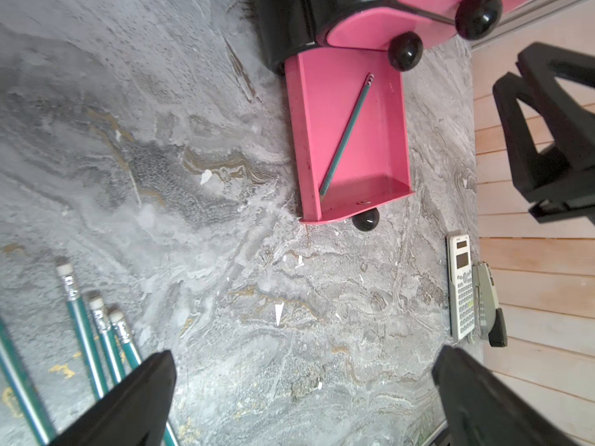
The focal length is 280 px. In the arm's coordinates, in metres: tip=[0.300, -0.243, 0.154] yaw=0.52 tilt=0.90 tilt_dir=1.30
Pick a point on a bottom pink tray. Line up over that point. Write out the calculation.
Bottom pink tray: pixel (326, 72)
Going straight down, the gripper lands at: (174, 295)
Offset right in the picture ≈ 0.130 m
Offset up in the picture ≈ 0.195 m
Picture right, in the arm's axes = (cos(yaw), sin(yaw)) = (cos(0.52), sin(0.52)) = (0.868, 0.497)
Picture up, in the arm's axes = (-sin(yaw), cos(yaw)) = (-0.497, 0.868)
Move = offset right * picture right + offset up * picture up = 0.130 * (0.868, 0.497) + 0.195 * (-0.497, 0.868) = (0.016, 0.234) m
New position = tip + move = (0.300, -0.243) + (0.016, 0.234) = (0.316, -0.009) m
Distance to move = sqrt(0.016^2 + 0.234^2) = 0.235 m
Already lined up (within 0.02 m)? 0.235 >= 0.02, so no
